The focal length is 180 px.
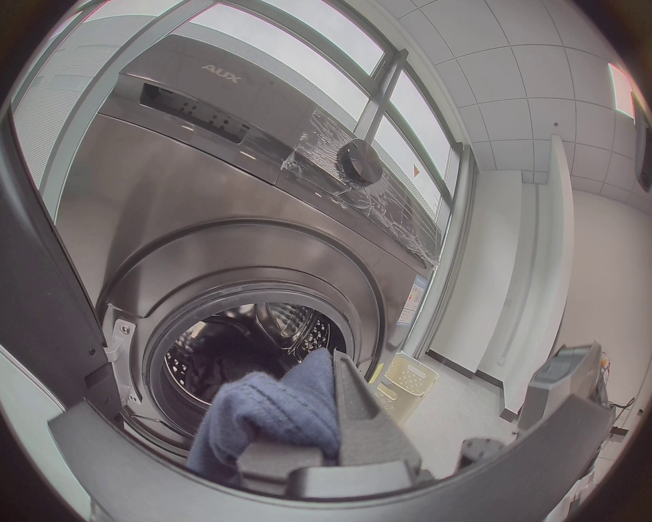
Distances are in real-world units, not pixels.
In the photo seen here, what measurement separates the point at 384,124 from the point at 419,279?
1.445 metres

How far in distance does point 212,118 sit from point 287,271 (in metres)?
0.175

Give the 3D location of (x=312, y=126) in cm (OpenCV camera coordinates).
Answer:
(-1.3, -14.6, 16.5)

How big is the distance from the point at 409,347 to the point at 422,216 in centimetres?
196.1

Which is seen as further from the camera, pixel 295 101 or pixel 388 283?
pixel 388 283

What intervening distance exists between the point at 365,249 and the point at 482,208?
2.795 metres

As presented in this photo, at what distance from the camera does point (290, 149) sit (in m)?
0.154

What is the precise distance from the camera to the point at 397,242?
0.274 meters

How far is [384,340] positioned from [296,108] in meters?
0.396

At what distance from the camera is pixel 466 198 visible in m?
1.750

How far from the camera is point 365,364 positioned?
0.321 metres

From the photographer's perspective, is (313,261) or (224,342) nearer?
(313,261)

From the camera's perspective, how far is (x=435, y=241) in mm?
350

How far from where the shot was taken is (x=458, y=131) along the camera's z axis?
64.46 inches

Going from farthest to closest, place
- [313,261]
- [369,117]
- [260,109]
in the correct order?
[369,117], [313,261], [260,109]

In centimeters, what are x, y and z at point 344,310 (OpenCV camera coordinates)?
(2.9, 7.6, 25.6)

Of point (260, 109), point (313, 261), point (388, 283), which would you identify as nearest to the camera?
point (260, 109)

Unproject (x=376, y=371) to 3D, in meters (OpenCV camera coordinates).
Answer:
(0.111, 0.243, 0.335)

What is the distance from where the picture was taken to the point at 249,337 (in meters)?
0.466

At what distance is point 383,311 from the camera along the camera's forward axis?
30.2 cm

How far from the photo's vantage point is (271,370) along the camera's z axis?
1.197ft

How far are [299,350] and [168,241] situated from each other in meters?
0.553

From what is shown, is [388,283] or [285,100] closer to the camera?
[285,100]
